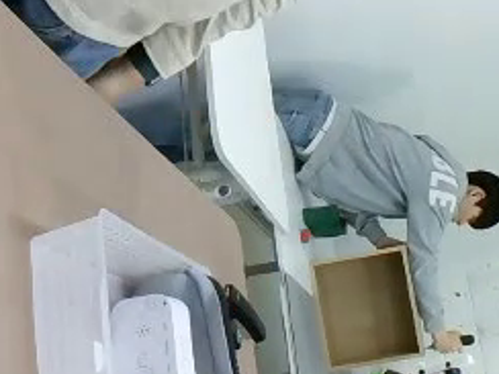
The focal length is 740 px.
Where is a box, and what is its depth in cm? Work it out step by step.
Position in the image: (363, 291)
Edges: (357, 257), (377, 363)
Size in the image = √((377 - 357)² + (363 - 257)²) = 108 px
Real size ≈ 35.1 cm
Depth = focal length · real size / size in the image = 740 · 35.1 / 108 = 240.5 cm
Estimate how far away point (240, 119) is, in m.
1.52
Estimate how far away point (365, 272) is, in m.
2.40
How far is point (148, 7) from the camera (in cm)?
79.1
